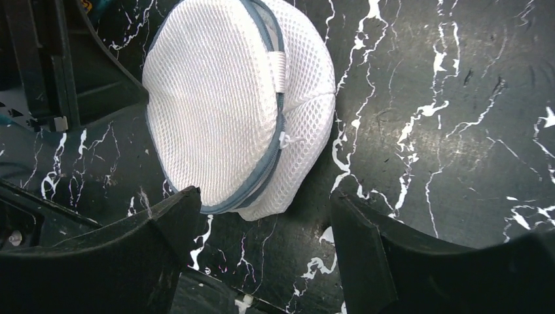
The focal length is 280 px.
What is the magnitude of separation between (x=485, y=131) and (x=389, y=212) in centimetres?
9.4

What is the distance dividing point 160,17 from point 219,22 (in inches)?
6.48

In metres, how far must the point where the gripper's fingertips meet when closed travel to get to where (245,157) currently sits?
0.060

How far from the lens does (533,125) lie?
202mm

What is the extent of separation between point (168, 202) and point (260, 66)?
106 mm

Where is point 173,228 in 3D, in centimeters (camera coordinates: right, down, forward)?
(-4.1, 2.7, 11.0)

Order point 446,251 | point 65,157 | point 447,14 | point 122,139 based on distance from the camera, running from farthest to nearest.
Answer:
point 65,157 → point 122,139 → point 447,14 → point 446,251

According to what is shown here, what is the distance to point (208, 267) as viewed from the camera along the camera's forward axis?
0.905 ft

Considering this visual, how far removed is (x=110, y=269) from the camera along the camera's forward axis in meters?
0.069

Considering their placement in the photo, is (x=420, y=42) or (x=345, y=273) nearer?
(x=345, y=273)

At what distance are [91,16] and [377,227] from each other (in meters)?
0.388

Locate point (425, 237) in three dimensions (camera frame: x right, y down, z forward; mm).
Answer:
(43, 23, 82)

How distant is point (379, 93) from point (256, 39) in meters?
0.115

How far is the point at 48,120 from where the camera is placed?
0.557ft

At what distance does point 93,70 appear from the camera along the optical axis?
0.194 metres

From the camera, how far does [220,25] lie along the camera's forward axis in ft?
0.622

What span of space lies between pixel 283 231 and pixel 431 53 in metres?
0.193

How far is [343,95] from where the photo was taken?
0.245 meters

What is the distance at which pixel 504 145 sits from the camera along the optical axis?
0.207 m

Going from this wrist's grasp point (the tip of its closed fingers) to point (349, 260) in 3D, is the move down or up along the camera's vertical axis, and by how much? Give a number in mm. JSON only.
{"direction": "down", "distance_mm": 22}

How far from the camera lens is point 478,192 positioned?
0.691 ft

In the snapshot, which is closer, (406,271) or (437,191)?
(406,271)

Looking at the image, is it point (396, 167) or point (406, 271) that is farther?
point (396, 167)

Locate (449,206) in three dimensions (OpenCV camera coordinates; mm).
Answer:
(131, 36, 216)

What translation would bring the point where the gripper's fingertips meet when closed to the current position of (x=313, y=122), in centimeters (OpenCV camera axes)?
(3.4, -4.4, 5.5)

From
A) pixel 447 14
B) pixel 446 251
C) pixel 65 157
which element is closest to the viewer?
pixel 446 251

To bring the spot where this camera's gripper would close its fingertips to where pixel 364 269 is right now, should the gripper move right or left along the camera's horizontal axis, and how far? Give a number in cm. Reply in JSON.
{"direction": "right", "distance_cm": 3.6}
